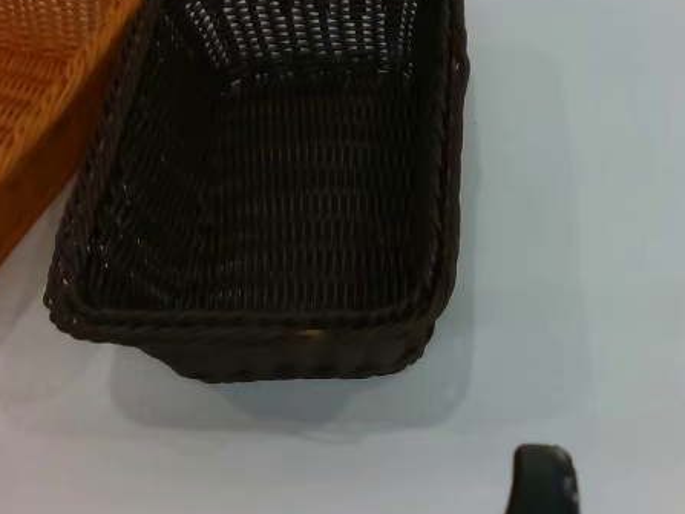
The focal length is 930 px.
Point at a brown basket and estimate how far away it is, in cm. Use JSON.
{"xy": [261, 223], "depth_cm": 59.9}
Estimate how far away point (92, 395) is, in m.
0.532
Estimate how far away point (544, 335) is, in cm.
54.7
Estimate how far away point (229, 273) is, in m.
0.578
